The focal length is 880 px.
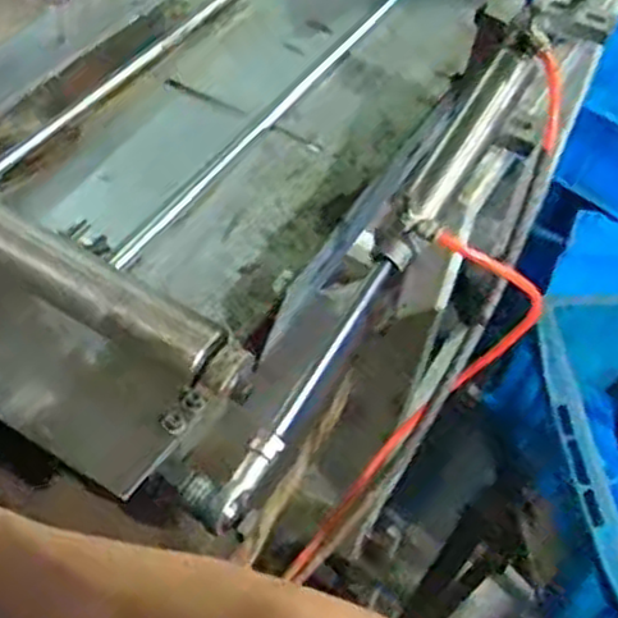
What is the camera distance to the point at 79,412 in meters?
0.489

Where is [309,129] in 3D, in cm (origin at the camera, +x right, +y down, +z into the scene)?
(0.0, -14.8, 72.2)

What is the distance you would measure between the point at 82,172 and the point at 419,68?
0.336m

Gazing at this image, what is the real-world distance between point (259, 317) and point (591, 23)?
55.1 cm

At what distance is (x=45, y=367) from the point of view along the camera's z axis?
500mm

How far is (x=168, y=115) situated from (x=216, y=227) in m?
0.111

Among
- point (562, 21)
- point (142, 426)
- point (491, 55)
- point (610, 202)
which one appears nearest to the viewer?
point (142, 426)

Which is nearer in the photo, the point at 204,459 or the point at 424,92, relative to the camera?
the point at 204,459

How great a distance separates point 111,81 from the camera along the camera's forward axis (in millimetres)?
761

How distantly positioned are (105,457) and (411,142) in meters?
0.361

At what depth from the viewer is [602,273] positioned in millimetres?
1286

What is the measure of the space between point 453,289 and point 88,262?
1.240ft

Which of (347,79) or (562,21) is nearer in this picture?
(347,79)

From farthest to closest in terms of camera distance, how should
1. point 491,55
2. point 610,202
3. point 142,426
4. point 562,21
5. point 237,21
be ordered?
point 610,202, point 562,21, point 237,21, point 491,55, point 142,426

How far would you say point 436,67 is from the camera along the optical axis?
0.821m

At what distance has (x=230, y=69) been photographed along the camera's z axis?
0.830 meters

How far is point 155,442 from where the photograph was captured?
0.489m

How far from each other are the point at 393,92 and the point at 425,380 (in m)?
0.301

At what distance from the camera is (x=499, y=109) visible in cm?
58.6

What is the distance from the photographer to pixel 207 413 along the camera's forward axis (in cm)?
51.3

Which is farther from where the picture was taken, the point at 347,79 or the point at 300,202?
the point at 347,79

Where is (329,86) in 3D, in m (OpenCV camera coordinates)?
(0.018, -0.196, 0.769)

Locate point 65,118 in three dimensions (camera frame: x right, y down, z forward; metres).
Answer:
(-0.203, -0.159, 0.717)
